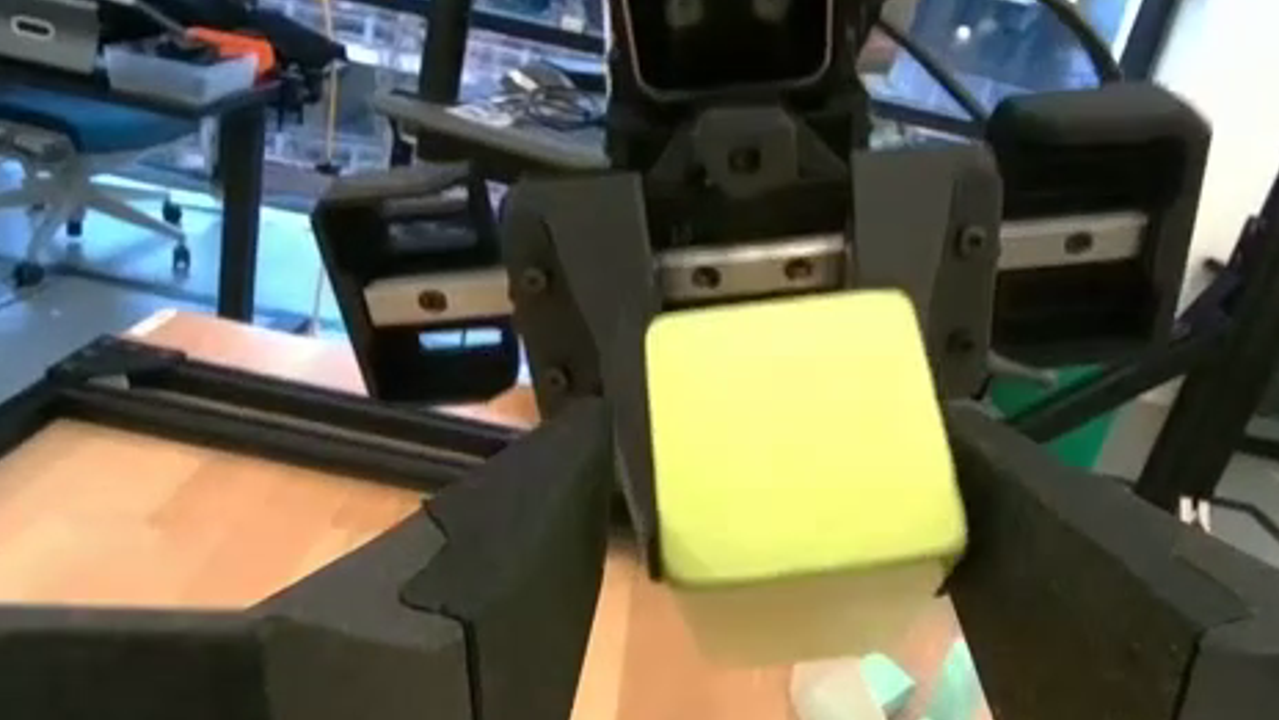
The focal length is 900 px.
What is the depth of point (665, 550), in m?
0.093
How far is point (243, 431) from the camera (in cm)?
58.6
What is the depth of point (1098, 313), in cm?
21.2
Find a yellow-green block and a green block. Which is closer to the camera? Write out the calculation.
Yellow-green block: at (803, 462), depth ≈ 9.5 cm
Green block: at (955, 702), depth ≈ 46.4 cm
Comparison: 9.5 < 46.4
Closer: yellow-green block
